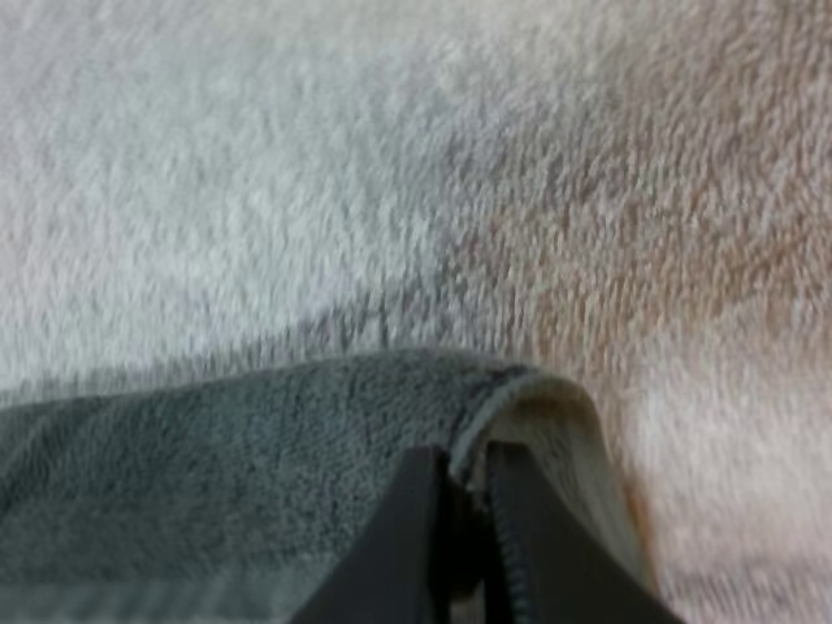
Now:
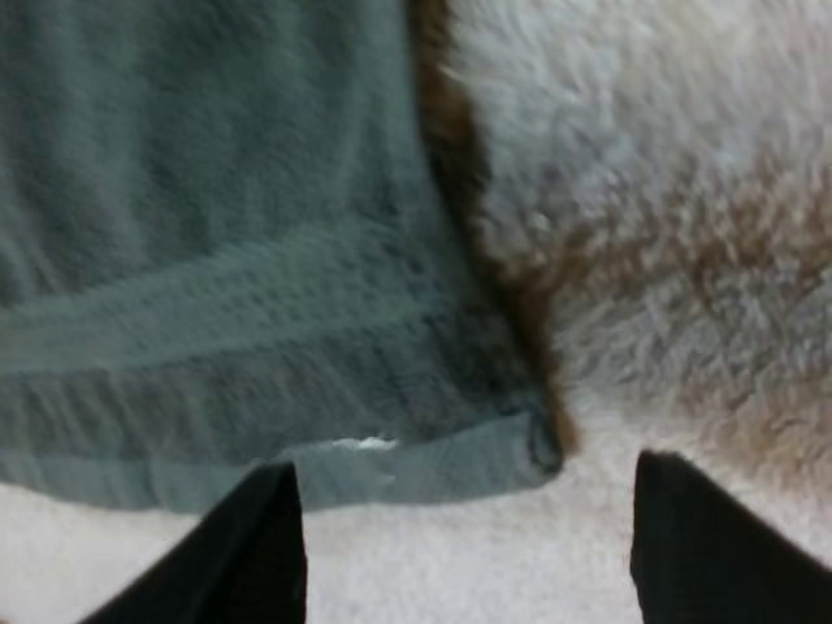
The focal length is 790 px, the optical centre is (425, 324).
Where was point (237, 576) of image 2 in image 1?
on the gripper
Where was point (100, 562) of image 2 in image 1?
out of view
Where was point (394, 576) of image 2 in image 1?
out of view
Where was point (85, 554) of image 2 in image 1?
out of view
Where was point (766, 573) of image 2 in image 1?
on the gripper
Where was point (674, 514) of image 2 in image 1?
on the gripper
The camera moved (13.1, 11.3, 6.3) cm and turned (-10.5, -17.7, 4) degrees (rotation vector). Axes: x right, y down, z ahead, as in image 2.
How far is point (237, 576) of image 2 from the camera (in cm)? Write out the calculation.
Same point in image 1: it moves with the camera, so can't triangulate
Depth ~ 8.8 cm
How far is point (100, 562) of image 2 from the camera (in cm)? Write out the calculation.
Same point in image 1: out of view, so can't triangulate
Depth ~ 30.7 cm
